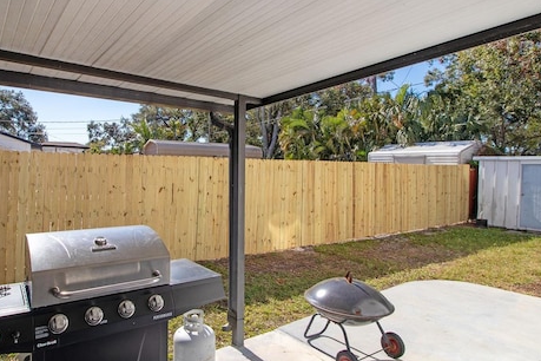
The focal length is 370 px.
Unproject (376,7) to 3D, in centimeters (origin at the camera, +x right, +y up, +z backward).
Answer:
(56, 93, -203)

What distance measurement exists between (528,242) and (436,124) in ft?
31.6

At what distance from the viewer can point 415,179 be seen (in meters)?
10.6

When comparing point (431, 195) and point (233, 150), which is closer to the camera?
point (233, 150)

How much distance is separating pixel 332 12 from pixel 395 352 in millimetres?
2938

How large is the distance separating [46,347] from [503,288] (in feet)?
21.1

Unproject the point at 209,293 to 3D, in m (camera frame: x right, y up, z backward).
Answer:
(-0.39, -0.71, -2.33)

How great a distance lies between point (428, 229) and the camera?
1101cm

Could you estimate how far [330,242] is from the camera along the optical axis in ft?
28.1

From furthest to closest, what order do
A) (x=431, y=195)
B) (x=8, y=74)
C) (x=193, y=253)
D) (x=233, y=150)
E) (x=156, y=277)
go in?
(x=431, y=195), (x=193, y=253), (x=233, y=150), (x=8, y=74), (x=156, y=277)

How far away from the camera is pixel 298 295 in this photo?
516cm

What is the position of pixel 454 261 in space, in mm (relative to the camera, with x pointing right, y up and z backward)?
(3506, -1547, -7613)

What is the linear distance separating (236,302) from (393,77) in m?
23.8

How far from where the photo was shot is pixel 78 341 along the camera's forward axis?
177 centimetres

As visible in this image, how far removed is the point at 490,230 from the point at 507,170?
1.90 metres

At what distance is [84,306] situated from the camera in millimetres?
1790

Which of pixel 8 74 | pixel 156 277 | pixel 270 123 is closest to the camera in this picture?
pixel 156 277

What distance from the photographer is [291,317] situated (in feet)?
14.4

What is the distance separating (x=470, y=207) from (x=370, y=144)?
503cm

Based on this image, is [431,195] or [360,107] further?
[360,107]

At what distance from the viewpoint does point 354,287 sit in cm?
323

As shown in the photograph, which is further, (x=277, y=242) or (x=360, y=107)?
(x=360, y=107)

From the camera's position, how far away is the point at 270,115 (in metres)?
21.3
